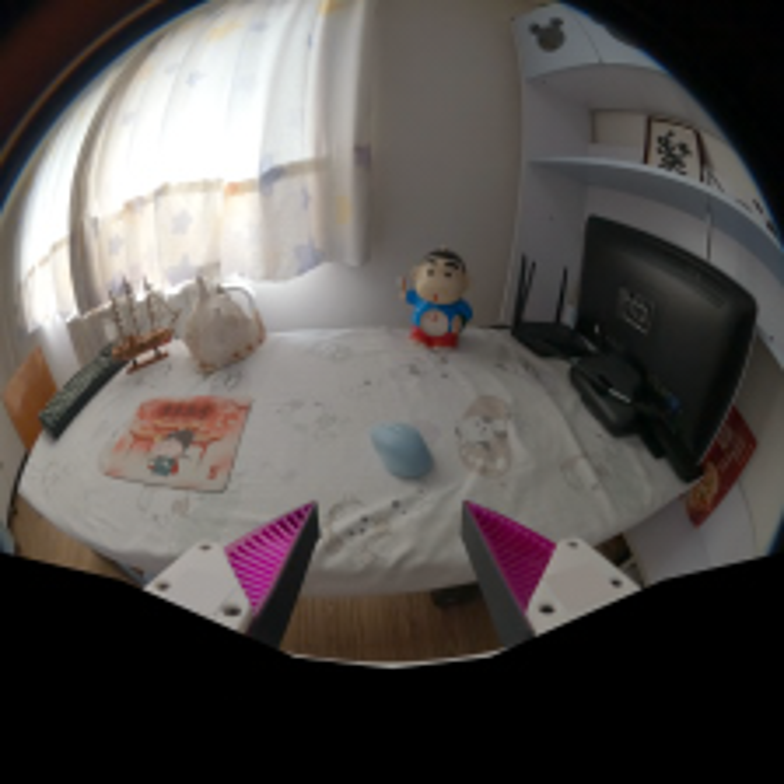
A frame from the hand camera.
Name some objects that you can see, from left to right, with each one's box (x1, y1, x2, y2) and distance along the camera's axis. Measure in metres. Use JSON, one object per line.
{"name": "orange mouse pad", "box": [102, 396, 252, 490], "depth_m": 0.396}
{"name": "wooden model ship", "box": [108, 280, 178, 371], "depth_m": 0.513}
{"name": "cartoon boy figurine", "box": [147, 430, 192, 476], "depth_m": 0.369}
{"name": "white teapot", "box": [182, 276, 266, 374], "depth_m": 0.542}
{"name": "light blue computer mouse", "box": [371, 424, 434, 480], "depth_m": 0.395}
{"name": "cartoon boy figurine", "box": [402, 248, 472, 346], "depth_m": 0.605}

